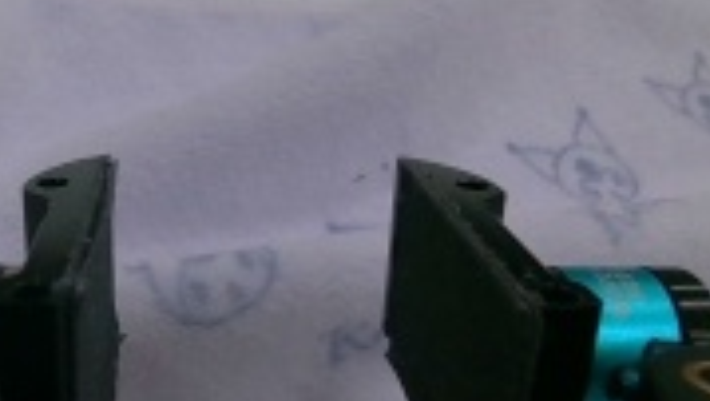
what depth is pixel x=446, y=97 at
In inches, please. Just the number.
7.8
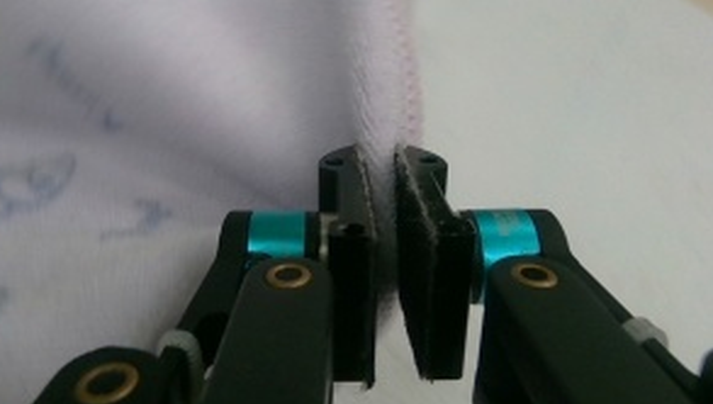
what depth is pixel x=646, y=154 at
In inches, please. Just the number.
9.6
